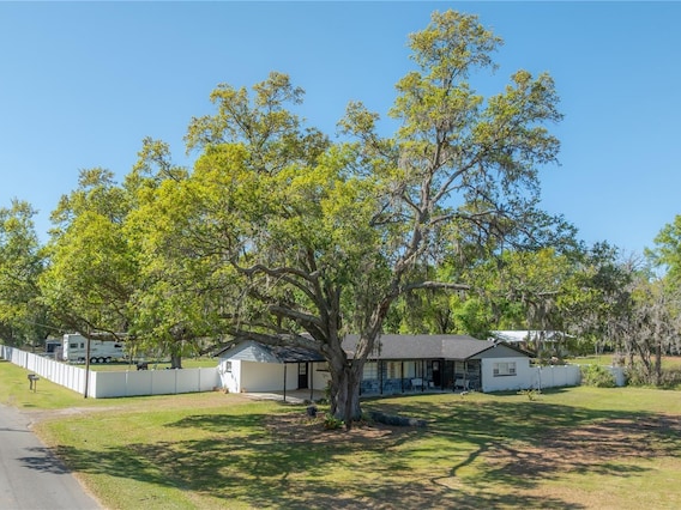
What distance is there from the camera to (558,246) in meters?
19.0

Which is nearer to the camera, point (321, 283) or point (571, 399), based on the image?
point (321, 283)

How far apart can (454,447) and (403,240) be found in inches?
292

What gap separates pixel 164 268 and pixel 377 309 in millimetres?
8907

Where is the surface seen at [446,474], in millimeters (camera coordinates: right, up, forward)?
(2867, -5940, 14700)

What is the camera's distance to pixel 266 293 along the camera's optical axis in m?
18.3

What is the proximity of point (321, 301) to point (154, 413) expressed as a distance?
9.82m

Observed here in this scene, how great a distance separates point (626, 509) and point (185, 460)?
11429 millimetres

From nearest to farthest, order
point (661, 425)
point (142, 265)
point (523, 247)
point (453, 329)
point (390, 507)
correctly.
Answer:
point (390, 507), point (142, 265), point (523, 247), point (661, 425), point (453, 329)

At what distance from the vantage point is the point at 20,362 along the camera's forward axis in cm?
5036

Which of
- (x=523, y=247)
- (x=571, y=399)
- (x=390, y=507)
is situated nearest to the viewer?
(x=390, y=507)

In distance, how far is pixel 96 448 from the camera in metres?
16.8

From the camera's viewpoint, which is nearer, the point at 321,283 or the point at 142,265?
the point at 142,265

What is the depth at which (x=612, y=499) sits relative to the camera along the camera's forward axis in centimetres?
1244

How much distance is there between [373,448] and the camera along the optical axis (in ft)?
59.2

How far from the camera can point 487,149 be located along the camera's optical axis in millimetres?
19933

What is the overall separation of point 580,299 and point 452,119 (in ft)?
25.0

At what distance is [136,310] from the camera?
16824 mm

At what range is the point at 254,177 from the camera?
17.1 meters

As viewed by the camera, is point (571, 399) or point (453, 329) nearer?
point (571, 399)

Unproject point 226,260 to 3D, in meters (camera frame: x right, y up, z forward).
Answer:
(-3.41, -0.16, 16.29)

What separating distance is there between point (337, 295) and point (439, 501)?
34.4 ft

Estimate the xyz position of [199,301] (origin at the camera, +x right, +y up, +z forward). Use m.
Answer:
(-4.12, -1.35, 15.97)
